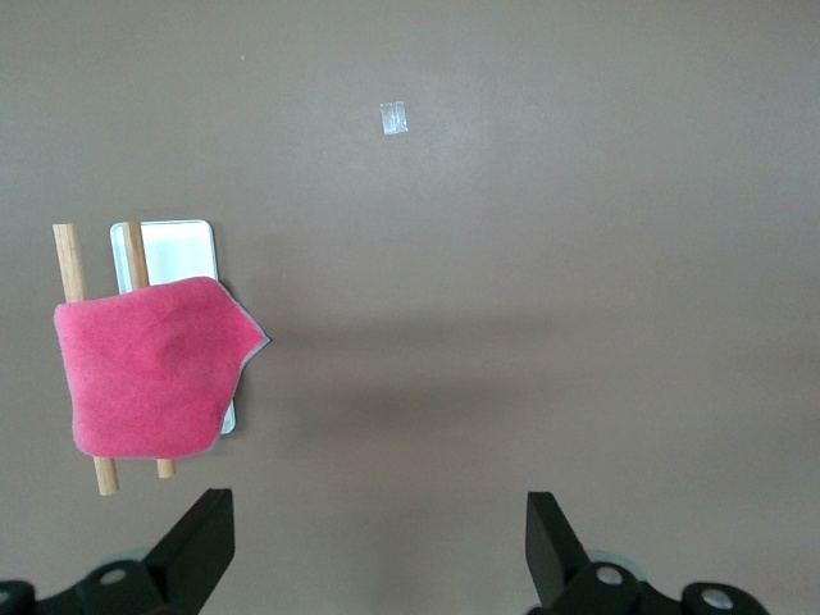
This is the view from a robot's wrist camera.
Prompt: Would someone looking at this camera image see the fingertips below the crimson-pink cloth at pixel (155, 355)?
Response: Yes.

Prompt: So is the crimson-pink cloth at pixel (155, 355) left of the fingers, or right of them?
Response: Looks like left.

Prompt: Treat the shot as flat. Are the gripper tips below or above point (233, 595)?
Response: The gripper tips appear above point (233, 595) in the shot.

